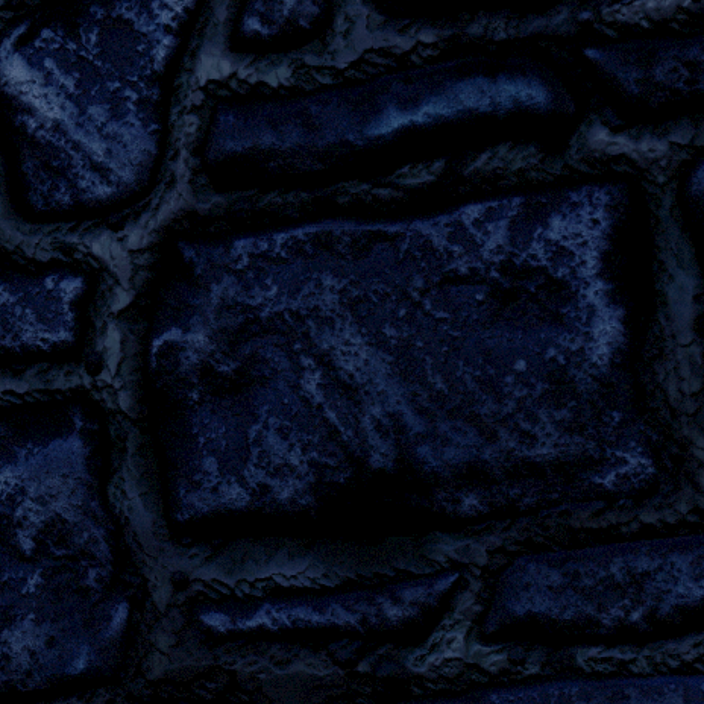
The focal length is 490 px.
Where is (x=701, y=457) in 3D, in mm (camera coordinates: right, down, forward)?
(572, 170, 797)

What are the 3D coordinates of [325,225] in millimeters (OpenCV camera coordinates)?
(-44, -215, 810)

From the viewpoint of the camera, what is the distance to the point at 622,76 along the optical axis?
764mm

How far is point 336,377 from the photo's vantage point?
0.83 metres

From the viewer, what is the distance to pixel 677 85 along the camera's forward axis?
2.49 feet

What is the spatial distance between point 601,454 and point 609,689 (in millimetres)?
395

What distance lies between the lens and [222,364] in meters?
0.84

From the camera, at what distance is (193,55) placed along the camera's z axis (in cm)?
80

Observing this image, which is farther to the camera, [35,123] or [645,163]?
[35,123]

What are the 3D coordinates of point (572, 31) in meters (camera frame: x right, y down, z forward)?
(0.36, -0.52, 0.76)

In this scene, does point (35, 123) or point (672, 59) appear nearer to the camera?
point (672, 59)

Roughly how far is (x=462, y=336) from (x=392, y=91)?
42 cm

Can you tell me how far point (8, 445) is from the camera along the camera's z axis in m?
0.87

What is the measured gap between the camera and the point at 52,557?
0.88 metres

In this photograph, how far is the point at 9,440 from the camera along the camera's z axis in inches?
34.2

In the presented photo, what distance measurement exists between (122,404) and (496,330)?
0.66 m

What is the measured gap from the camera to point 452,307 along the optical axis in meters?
0.81

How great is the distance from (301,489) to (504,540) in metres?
0.35

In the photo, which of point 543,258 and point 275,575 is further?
point 275,575

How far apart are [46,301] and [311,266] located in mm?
471

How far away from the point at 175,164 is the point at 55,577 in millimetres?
754
